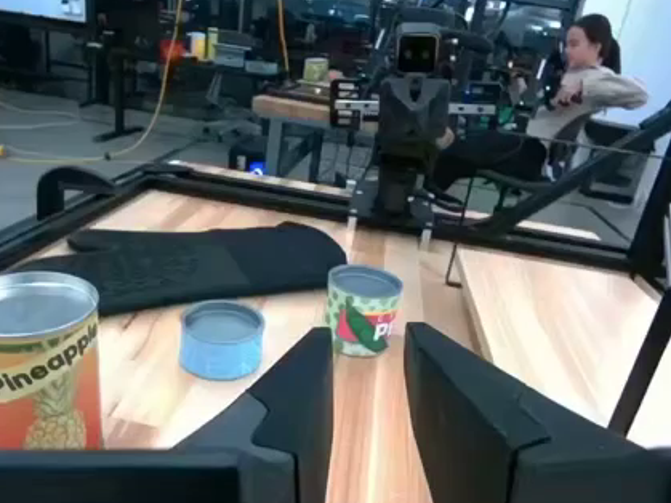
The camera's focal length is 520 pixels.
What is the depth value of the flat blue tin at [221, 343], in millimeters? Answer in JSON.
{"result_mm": 371}
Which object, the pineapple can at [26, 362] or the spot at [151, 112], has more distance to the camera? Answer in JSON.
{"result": "spot at [151, 112]"}
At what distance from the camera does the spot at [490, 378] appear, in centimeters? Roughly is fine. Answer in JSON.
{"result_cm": 8}
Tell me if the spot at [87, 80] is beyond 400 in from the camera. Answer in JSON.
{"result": false}
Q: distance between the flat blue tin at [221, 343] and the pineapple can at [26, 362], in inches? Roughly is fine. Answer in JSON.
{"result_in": 6}
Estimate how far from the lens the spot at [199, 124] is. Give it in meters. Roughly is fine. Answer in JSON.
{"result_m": 4.10}
